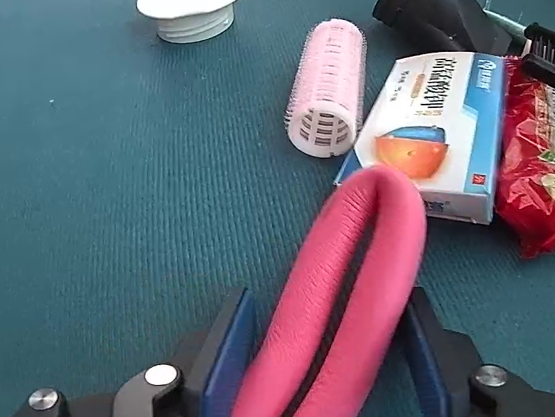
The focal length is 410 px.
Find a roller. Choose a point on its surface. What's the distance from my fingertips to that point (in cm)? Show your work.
Where the fingertips would meet: pixel (326, 298), depth: about 13.1 cm
Roller: pixel (328, 90), depth: about 15.7 cm
Forward = object depth - fingertip depth = 15.7 - 13.1 = 2.6 cm
Right of the fingertips: about 0.1 cm
Down from the fingertips: about -7.4 cm
Distance = sqrt(forward^2 + right^2 + down^2) = sqrt(2.6^2 + 0.1^2 + (-7.4)^2) = 7.8 cm
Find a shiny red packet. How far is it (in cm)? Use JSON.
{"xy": [534, 176], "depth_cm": 13.7}
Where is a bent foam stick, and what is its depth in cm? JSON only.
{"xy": [321, 310], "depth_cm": 11.3}
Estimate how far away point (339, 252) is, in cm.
12.0
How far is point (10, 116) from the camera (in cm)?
18.0
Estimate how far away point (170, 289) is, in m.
0.13
